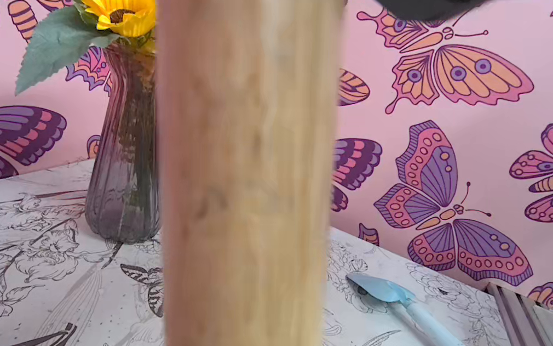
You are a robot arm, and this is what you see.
depth of the point at (55, 149)
Options: 0.329m | 0.624m
0.624m
Work out how far the point at (125, 216) is from the camera's viewpoint.
Options: 0.449m | 0.312m
0.449m
Quick one: depth of the point at (450, 171)?
Options: 0.652m | 0.354m
0.652m
Camera-to-point at (168, 160) range?
Options: 0.050m | 0.126m | 0.080m | 0.032m
0.050m
